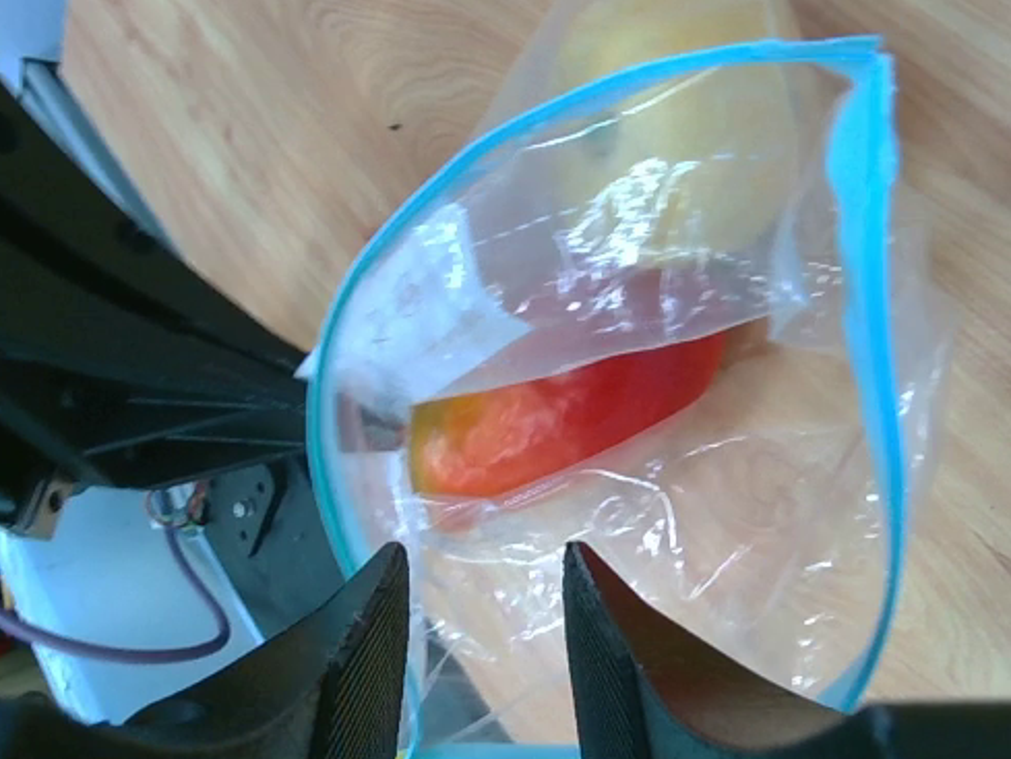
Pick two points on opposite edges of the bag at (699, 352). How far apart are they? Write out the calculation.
True size ~ 15.5 cm
Opposite edges: (308, 436), (935, 302)
Size in the image = sqrt((935 - 308)**2 + (436 - 302)**2) = 641 px
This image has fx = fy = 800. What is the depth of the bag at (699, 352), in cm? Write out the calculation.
Depth = focal length * true size / size in the image = 800 * 15.5 / 641 = 19.3 cm
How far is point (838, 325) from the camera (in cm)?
20.1
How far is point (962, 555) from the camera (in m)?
0.196
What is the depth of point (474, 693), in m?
0.335
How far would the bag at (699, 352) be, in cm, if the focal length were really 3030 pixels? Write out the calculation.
Depth = focal length * true size / size in the image = 3030 * 15.5 / 641 = 73.3 cm
